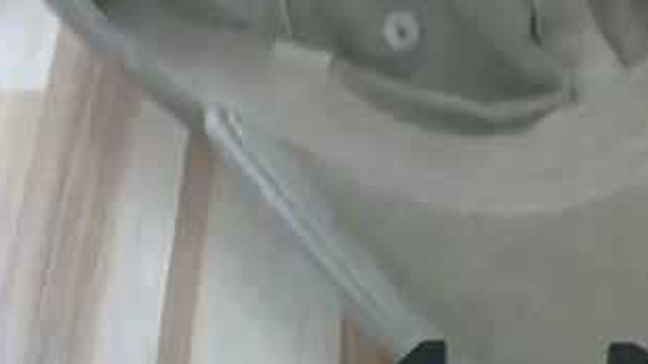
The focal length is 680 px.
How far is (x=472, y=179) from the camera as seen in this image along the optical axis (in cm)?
14.3

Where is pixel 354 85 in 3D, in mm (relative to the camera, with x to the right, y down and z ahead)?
(8, -22, 159)

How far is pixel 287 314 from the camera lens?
16.2 cm

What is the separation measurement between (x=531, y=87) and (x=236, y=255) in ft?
0.27

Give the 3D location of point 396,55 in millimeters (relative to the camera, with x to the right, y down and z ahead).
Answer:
(17, -29, 162)

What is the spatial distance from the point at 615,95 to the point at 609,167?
0.02 meters

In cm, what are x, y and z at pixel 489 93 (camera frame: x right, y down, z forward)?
(3.9, -2.1, 15.9)

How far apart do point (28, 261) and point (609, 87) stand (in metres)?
0.15

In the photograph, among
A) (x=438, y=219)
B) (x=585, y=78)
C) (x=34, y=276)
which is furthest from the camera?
(x=34, y=276)

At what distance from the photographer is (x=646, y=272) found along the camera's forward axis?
132 mm

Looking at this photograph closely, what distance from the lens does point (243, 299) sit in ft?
0.55

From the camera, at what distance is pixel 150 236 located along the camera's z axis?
180mm

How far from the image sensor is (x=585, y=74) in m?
0.15

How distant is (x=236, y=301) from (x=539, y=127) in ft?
0.27

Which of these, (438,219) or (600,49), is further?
(600,49)

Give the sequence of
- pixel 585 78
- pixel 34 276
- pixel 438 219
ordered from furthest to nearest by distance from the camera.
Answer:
pixel 34 276
pixel 585 78
pixel 438 219

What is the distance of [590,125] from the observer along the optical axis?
0.488 feet

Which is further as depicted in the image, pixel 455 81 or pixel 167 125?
pixel 167 125

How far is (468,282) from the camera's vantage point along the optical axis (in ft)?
0.43

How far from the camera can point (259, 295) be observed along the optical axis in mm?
166

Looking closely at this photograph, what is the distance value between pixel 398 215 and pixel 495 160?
30 mm

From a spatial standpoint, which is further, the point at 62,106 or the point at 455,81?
the point at 62,106

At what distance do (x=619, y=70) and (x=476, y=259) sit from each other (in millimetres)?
61
